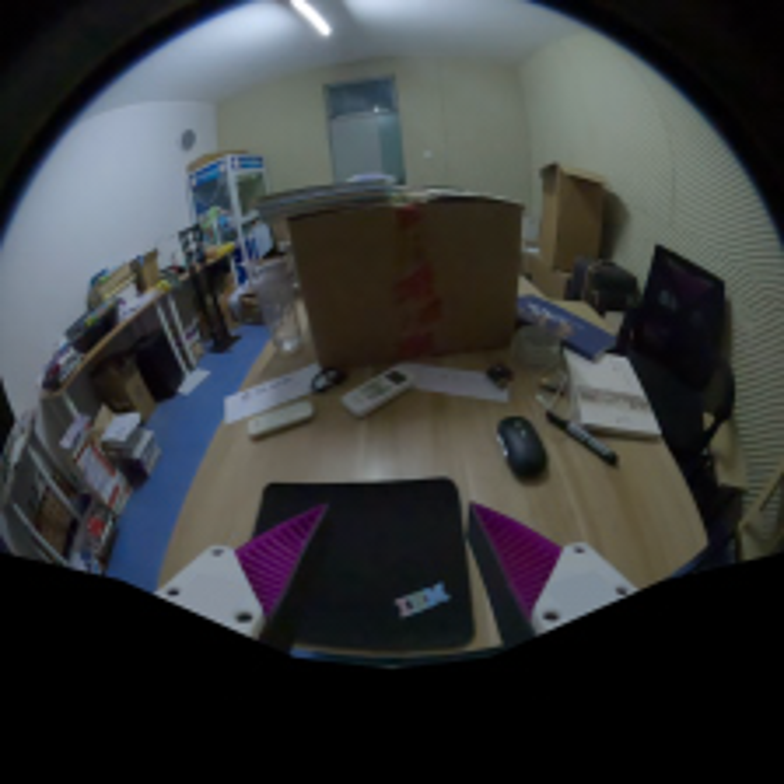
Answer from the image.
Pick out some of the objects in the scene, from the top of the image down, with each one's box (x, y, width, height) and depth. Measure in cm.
1. cardboard box: [539, 164, 67, 109]; 144.4 cm
2. cardboard box: [290, 192, 232, 176]; 50.0 cm
3. cardboard box: [136, 248, 25, 46]; 171.7 cm
4. cardboard box: [525, 252, 45, 49]; 192.1 cm
5. clear plastic cup: [248, 256, 53, 98]; 58.0 cm
6. blue book: [518, 294, 98, 66]; 59.4 cm
7. white notebook: [564, 350, 98, 88]; 44.5 cm
8. white paper sheet: [224, 364, 94, 60]; 57.9 cm
9. white paper sheet: [399, 364, 109, 38]; 55.3 cm
10. white remote control: [343, 368, 70, 48]; 50.5 cm
11. white remote control: [248, 402, 67, 36]; 48.0 cm
12. black marker pen: [546, 410, 74, 56]; 42.0 cm
13. black computer mouse: [497, 416, 49, 64]; 37.8 cm
14. black mouse pad: [256, 480, 216, 171]; 29.0 cm

